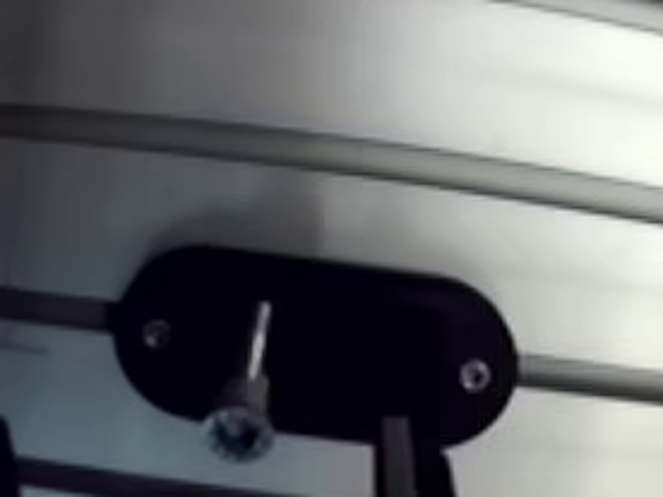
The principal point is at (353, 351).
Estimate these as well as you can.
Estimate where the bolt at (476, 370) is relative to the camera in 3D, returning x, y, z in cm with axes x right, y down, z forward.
[3.2, 0.5, 23.6]

